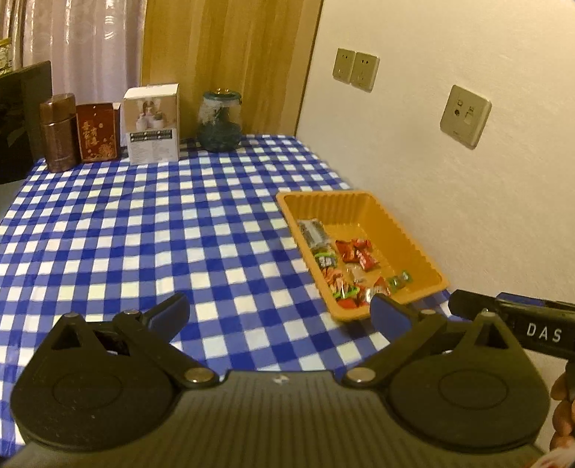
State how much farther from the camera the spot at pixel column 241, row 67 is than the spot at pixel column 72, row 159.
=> 146 mm
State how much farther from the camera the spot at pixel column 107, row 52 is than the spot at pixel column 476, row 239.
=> 620 mm
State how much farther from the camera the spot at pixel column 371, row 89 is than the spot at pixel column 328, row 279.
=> 174 mm
